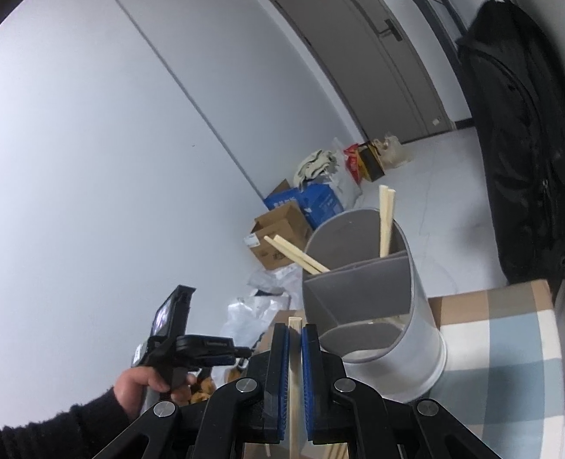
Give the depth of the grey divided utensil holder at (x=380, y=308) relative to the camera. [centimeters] 23.4
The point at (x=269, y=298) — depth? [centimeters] 121.6
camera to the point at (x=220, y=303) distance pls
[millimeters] 1189
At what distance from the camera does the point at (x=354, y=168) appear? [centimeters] 188.8
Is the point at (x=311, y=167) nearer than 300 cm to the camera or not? Yes
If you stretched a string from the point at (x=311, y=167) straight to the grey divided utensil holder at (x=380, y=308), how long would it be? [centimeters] 130.6
